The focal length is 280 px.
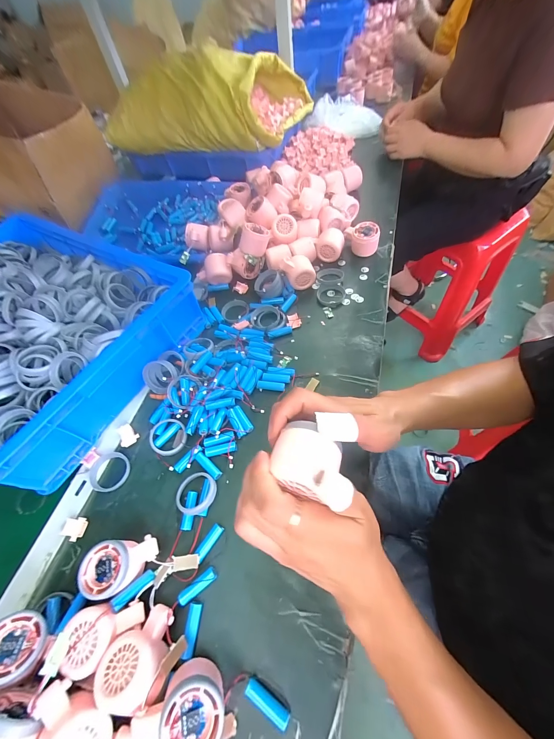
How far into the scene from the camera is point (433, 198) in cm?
85.0

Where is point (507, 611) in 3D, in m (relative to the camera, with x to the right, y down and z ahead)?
(0.231, 0.242, 0.281)

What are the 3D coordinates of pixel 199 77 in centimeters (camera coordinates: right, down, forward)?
(-21.2, -80.1, 76.9)

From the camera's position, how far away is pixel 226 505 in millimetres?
410

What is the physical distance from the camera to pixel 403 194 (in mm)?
847

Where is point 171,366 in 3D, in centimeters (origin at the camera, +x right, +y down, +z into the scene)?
(-19.1, -0.6, 50.5)

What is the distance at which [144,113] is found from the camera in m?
0.802

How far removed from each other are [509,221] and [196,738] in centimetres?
131.6

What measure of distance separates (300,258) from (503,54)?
671mm

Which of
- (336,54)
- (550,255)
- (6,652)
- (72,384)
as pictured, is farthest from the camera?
(550,255)

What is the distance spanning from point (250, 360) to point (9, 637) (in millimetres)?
444

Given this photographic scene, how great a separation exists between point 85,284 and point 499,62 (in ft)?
3.456

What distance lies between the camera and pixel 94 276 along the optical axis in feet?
1.858

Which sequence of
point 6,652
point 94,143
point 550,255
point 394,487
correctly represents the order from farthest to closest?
point 550,255, point 94,143, point 394,487, point 6,652

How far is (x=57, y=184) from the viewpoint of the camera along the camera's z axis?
0.721m

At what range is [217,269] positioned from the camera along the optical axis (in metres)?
0.610

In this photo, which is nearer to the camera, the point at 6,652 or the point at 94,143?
the point at 6,652

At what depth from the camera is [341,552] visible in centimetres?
21.0

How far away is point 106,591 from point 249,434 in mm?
253

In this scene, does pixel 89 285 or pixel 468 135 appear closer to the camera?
pixel 89 285

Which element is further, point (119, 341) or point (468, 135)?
point (468, 135)

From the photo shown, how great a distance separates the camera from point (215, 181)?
2.676 feet

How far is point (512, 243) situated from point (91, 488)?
1.379 m
